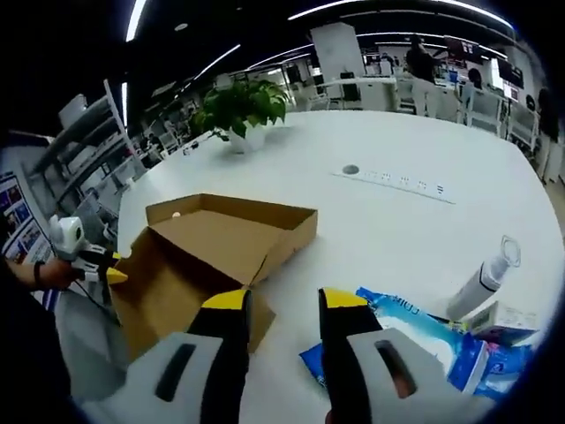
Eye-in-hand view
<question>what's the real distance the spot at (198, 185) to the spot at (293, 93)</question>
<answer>531.0 cm.</answer>
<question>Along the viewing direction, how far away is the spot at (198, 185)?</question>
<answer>60.9 cm.</answer>
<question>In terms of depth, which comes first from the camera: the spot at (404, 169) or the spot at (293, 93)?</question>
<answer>The spot at (404, 169).</answer>
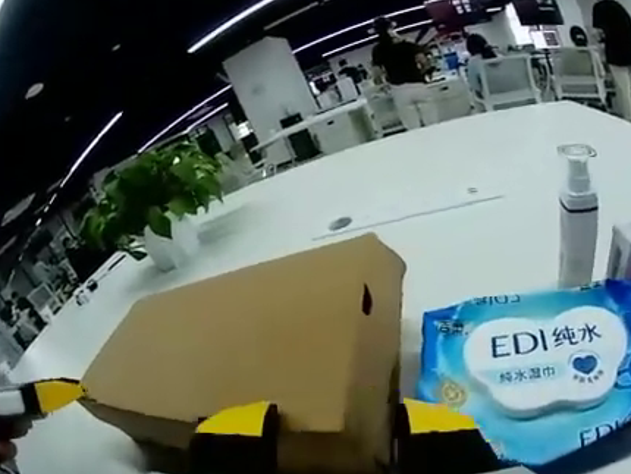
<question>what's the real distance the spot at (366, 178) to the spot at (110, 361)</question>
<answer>57.3 cm.</answer>
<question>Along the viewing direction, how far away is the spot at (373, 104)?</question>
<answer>280.4 cm.</answer>
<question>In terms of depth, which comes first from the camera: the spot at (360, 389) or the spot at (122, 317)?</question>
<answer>The spot at (360, 389).</answer>
